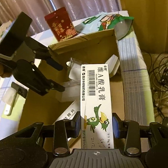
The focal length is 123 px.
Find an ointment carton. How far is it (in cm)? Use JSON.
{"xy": [96, 97], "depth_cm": 13.2}
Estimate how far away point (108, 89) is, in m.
0.14
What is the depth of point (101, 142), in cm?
11.3
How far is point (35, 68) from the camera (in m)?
0.22
